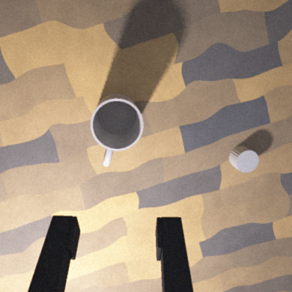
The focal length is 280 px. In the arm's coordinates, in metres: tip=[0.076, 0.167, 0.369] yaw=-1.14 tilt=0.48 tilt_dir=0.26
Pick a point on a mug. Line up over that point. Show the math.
Mug: pixel (116, 124)
Going straight down, the gripper lands at: (115, 117)
Error right in the image ≈ 0.000 m
Error up in the image ≈ -0.012 m
Image right, in the arm's axes = (cos(yaw), sin(yaw)) = (cos(-1.14), sin(-1.14)) = (0.418, -0.909)
Image up, in the arm's axes = (-sin(yaw), cos(yaw)) = (0.909, 0.418)
Move = error right × image right + error up × image up = 0.000 × (0.418, -0.909) + (-0.012) × (0.909, 0.418) = (-0.011, -0.005) m
Goal = tip + move = (0.076, 0.167) + (-0.011, -0.005) = (0.065, 0.162) m
Distance to move = √((-0.011)² + (-0.005)²) = 0.012 m
Lined up already (within 0.02 m)? 0.012 < 0.02, so yes
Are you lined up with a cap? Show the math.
Cap: pixel (243, 158)
Going straight down, the gripper lands at: (115, 117)
Error right in the image ≈ 0.216 m
Error up in the image ≈ -0.067 m
Image right, in the arm's axes = (cos(yaw), sin(yaw)) = (cos(-1.14), sin(-1.14)) = (0.418, -0.909)
Image up, in the arm's axes = (-sin(yaw), cos(yaw)) = (0.909, 0.418)
Move = error right × image right + error up × image up = 0.216 × (0.418, -0.909) + (-0.067) × (0.909, 0.418) = (0.029, -0.224) m
Goal = tip + move = (0.076, 0.167) + (0.029, -0.224) = (0.105, -0.057) m
Distance to move = √(0.029² + (-0.224)²) = 0.226 m
Lined up (within 0.02 m)? 0.226 ≥ 0.02, so no
